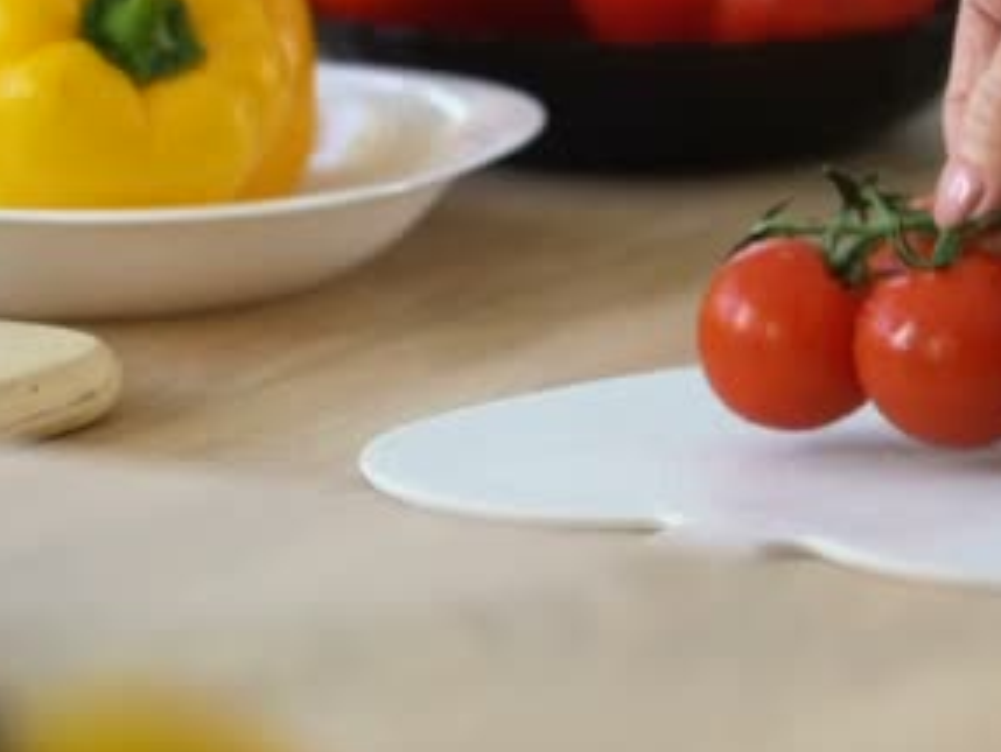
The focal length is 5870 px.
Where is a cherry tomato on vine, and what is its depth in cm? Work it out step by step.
Location: (953, 351)
Edges: (936, 445), (971, 253)
Span in the image = sqrt((971 - 936)^2 + (445 - 253)^2) = 195 px
Actual span ≈ 4.9 cm
Distance from the camera = focal length * actual span / span in the image = 5870 * 4.9 / 195 = 147.5 cm
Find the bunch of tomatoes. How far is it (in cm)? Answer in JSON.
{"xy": [964, 320], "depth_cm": 145.6}
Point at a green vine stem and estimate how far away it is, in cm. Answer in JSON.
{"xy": [946, 246], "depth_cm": 147.7}
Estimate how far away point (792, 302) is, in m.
1.474
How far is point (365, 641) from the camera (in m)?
0.998
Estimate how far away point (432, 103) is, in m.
1.742
